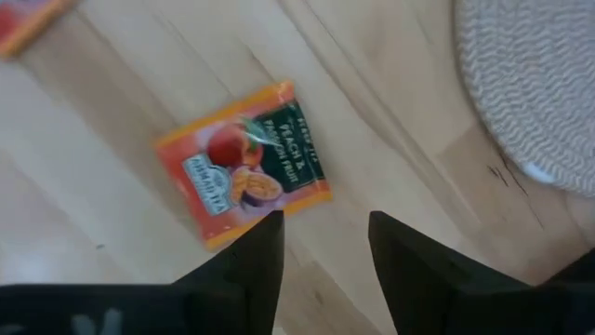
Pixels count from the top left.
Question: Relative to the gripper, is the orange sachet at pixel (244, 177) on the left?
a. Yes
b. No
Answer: a

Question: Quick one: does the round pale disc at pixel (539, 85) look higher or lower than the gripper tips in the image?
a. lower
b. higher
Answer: b

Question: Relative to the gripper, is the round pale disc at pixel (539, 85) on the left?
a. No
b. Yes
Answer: a

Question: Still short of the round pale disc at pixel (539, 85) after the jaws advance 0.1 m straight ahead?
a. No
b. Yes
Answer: a

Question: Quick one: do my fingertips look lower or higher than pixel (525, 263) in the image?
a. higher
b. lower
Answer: a

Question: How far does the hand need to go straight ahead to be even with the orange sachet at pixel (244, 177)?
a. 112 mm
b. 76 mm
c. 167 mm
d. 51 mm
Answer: d

